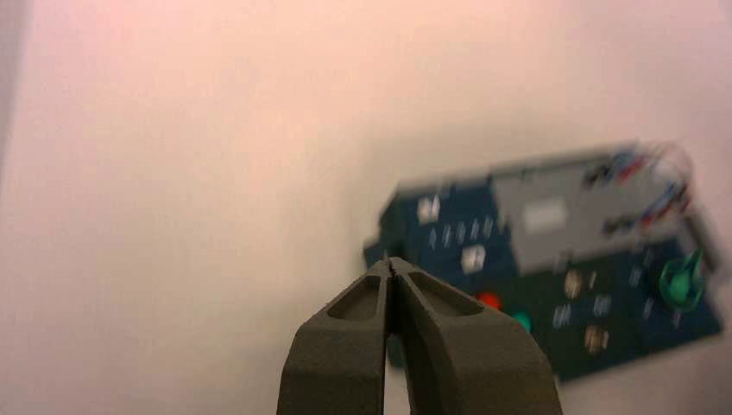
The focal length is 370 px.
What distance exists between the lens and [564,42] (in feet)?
1.937

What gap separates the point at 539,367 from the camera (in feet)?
0.198

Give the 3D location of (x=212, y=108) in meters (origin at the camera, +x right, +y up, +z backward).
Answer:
(-0.194, 0.127, -0.475)

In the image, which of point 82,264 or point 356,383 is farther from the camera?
point 82,264

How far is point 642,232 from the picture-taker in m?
0.405

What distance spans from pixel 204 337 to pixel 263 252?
0.350 ft

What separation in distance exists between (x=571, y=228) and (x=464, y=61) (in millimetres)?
295

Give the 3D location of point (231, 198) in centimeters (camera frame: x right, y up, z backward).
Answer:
(-15.8, 1.1, -44.2)

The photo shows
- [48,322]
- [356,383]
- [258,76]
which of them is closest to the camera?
[356,383]

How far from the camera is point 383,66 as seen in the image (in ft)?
1.741

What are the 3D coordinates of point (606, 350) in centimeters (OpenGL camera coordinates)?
(23.4, -13.8, -35.8)

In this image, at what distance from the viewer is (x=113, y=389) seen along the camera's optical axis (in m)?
0.363

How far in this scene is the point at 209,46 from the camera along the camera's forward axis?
0.504m

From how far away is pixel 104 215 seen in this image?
0.416 m

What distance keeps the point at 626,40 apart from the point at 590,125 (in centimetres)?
19.8

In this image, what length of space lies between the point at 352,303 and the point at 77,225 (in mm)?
447

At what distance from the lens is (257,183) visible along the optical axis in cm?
45.1

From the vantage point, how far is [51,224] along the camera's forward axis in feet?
1.329

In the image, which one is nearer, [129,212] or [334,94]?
[129,212]

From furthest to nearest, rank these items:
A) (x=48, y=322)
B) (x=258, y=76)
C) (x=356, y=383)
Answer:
(x=258, y=76) → (x=48, y=322) → (x=356, y=383)

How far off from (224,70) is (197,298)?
0.971ft

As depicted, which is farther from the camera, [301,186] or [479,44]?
[479,44]

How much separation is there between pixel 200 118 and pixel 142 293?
218 millimetres
